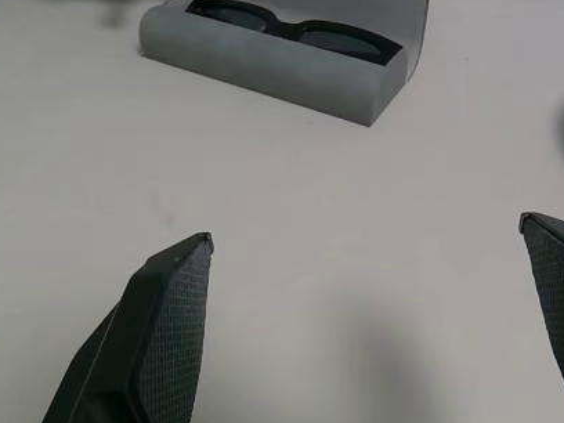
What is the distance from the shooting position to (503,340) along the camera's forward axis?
0.707ft

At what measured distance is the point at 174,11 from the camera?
1.104 ft

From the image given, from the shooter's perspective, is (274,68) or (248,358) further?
(274,68)

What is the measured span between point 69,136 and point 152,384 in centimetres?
23.5

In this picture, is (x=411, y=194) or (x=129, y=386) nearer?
(x=129, y=386)

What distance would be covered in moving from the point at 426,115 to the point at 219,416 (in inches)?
8.85

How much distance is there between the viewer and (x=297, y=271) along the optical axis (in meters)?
0.237

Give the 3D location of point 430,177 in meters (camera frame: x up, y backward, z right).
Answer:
(0.018, -0.290, 0.081)

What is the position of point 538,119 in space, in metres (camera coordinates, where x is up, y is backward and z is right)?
(0.060, -0.340, 0.167)

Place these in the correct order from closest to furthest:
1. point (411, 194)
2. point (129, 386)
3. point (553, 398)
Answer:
point (129, 386), point (553, 398), point (411, 194)

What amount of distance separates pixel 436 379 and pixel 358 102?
0.520 feet

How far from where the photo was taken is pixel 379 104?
12.22 inches

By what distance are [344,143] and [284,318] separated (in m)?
0.124

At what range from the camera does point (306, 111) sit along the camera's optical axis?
325mm

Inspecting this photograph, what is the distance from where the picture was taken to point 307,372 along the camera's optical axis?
0.660 ft

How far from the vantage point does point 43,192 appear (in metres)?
0.262

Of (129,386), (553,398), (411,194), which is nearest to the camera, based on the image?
(129,386)

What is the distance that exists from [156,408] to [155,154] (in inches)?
8.41

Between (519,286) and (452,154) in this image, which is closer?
(519,286)

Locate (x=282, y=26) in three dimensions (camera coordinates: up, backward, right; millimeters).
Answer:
(112, -330, 1)

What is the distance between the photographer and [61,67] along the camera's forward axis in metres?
0.342

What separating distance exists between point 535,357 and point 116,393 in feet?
0.605

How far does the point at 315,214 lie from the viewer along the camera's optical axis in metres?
0.263
